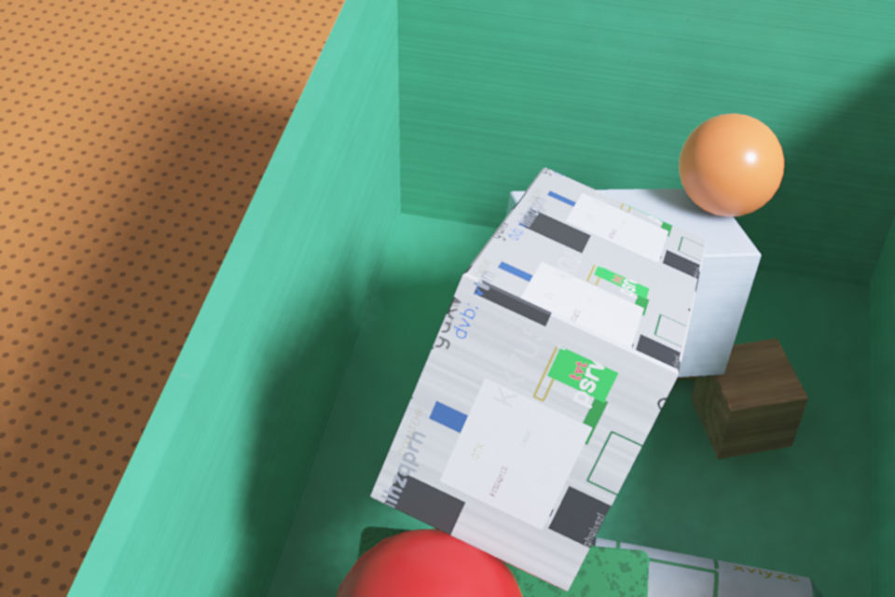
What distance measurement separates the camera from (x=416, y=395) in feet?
1.289

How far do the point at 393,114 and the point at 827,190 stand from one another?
21.1cm

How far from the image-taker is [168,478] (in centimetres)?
39.4

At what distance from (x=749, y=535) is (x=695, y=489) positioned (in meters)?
0.031

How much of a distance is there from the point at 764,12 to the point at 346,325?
231 millimetres

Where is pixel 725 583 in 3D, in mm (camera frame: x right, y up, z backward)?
(103, -105, -490)

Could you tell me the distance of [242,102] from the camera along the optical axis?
769 mm

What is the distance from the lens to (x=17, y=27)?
816 millimetres

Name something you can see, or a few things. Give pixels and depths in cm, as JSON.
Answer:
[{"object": "ball", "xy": [731, 165], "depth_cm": 53.4}, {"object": "cube", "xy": [750, 401], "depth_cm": 57.1}]

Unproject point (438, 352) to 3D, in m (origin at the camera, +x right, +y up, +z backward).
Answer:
(-0.003, -0.016, -0.386)

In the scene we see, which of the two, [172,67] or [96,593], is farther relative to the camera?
[172,67]

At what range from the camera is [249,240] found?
1.467 feet

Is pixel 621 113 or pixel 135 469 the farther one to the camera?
pixel 621 113

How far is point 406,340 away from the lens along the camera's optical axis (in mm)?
640

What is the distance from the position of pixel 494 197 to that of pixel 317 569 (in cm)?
22.2

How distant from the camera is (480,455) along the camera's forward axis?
394mm

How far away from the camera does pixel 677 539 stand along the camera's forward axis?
1.853ft
